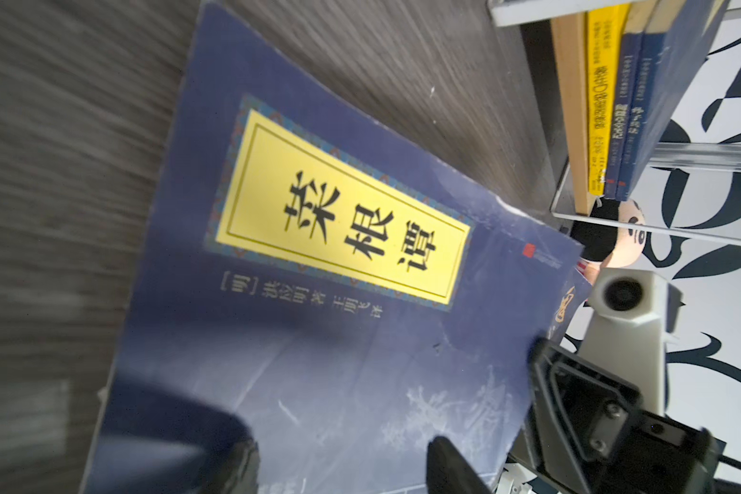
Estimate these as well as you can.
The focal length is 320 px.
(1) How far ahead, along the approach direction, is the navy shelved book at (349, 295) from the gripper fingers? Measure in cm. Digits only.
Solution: 2.9
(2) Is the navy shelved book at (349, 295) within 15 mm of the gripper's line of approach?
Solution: no
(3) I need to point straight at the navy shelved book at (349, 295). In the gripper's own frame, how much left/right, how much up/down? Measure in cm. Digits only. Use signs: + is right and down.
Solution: [0.4, -3.5]
